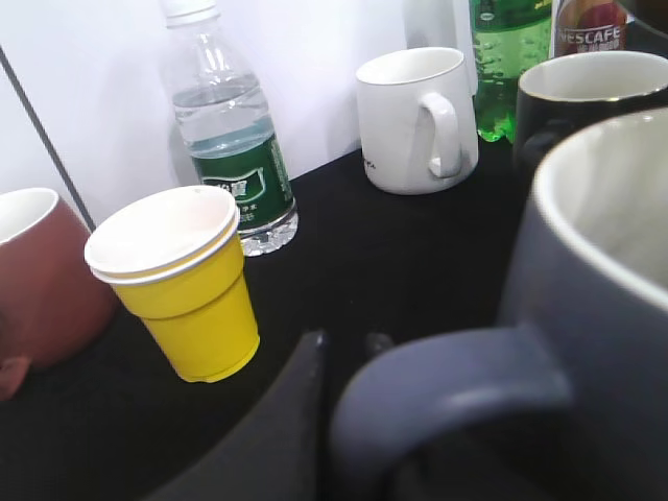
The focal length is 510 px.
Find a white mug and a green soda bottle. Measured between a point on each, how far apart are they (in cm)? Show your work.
White mug: at (414, 121), depth: about 36.0 cm
Green soda bottle: at (508, 53), depth: about 40.2 cm
Gap across the image: about 10.0 cm
Depth gap = 40.2 - 36.0 = 4.2 cm
Total distance = sqrt(gap across the image^2 + depth gap^2) = sqrt(10.0^2 + 4.2^2) = 10.8 cm
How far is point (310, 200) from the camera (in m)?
0.412
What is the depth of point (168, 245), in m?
0.266
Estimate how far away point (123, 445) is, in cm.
23.8
